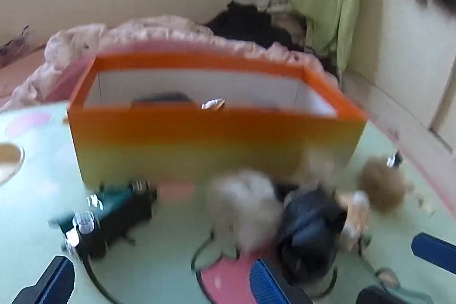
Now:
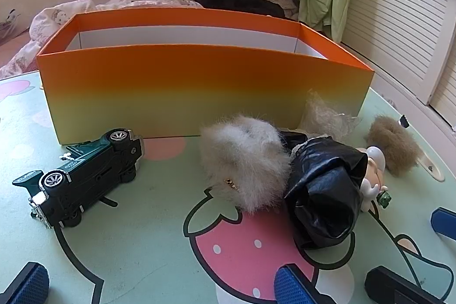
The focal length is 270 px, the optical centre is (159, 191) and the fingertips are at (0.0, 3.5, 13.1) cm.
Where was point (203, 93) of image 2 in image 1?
[210, 147]
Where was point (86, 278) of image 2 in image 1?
[110, 303]
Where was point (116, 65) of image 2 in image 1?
[134, 125]
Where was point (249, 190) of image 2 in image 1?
[246, 235]
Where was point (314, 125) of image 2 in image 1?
[308, 174]
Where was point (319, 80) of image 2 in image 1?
[315, 130]
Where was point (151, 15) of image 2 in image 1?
[165, 60]
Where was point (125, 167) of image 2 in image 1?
[143, 211]
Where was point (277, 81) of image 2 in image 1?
[274, 137]
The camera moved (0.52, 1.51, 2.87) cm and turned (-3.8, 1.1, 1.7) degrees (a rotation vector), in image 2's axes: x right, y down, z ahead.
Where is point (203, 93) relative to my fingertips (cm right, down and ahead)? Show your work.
Same point in image 1: (210, 147)
Lens distortion: too large to triangulate
Depth by eye ≈ 15.4 cm
Right of the camera ≈ 2.7 cm
Down from the camera ≈ -5.9 cm
Offset = (right, down, depth) - fingertips = (2.7, -5.9, 15.4) - (0.0, 3.5, 13.1) = (2.7, -9.4, 2.3) cm
Would the fingertips close on that exact spot? no
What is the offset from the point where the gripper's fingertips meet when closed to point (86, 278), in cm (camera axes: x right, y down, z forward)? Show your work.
Same point in image 1: (110, 303)
Lens distortion: small
With the camera's turn undone = (110, 303) rotated by (3.8, -1.1, -1.7) degrees = (109, 284)
Shift in x = 109 - 86 = 23 px
Pixels from centre = 109 - 159 = -50 px
Depth = (focal length × move right - pixels from centre × move ahead) / shift = (270 × 0.52 - (-50) × 2.87) / 23 = (140.4 - (-143.5)) / 23 = 283.9 / 23 = 12.3 cm
Right of the camera ≈ -3.6 cm
Down from the camera ≈ 4.2 cm
Offset = (right, down, depth) - fingertips = (-3.6, 4.2, 12.3) - (0.0, 3.5, 13.1) = (-3.6, 0.7, -0.8) cm
Would the fingertips close on that exact spot? maybe
